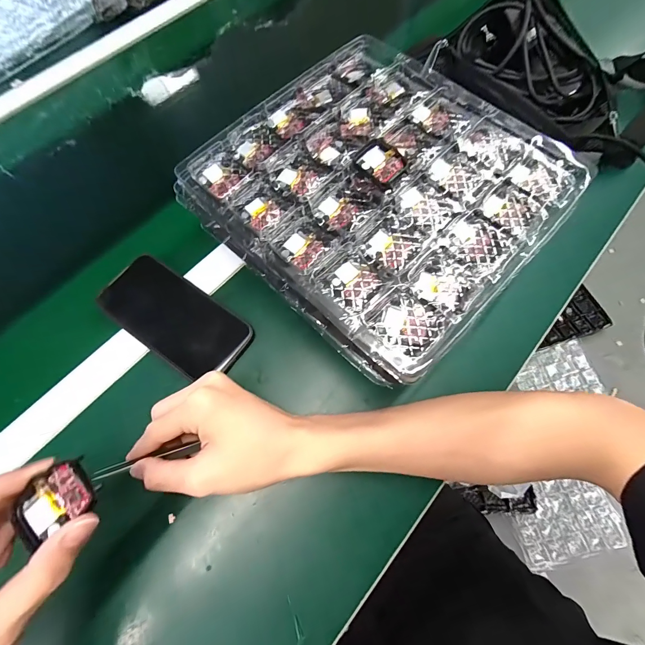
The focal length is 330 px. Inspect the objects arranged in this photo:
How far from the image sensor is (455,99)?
333 mm

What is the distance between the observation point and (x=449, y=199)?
0.294 metres

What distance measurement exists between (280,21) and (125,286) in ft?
2.642

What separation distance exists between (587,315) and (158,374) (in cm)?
128.3

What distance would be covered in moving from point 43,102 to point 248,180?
0.485m

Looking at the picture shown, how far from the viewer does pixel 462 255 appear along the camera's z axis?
0.276 m

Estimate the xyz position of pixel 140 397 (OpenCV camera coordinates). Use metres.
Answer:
(-0.184, 0.076, 0.329)

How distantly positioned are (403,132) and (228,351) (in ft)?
0.916

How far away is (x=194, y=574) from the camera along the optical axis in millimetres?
276

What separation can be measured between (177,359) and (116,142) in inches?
20.77

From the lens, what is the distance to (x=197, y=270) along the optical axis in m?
0.370

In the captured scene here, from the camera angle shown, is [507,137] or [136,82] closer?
[507,137]

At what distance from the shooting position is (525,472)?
0.861 feet

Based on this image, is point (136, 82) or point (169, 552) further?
point (136, 82)

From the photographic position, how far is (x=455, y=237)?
0.934ft

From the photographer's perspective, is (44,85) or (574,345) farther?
(574,345)

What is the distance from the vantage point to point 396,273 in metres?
0.267

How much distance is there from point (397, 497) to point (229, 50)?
0.921 m

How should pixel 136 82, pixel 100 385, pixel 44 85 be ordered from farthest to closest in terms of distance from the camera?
pixel 136 82 → pixel 44 85 → pixel 100 385

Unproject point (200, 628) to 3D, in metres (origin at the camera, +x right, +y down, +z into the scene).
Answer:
(-0.098, 0.247, 0.264)

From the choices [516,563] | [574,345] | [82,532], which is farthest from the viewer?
[574,345]

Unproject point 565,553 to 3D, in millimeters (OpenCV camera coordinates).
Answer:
(632, 601, 850)

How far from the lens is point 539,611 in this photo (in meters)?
0.355
